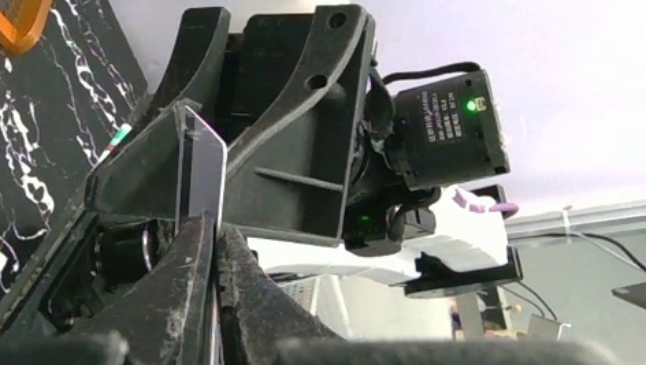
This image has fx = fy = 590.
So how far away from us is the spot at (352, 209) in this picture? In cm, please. 37.8 centimeters
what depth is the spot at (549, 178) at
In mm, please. 791 millimeters
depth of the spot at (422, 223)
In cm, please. 40.6 centimeters
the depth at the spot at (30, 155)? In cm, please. 47.4 centimeters
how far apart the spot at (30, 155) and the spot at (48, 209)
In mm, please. 50 millimeters
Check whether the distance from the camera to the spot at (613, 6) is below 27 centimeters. No
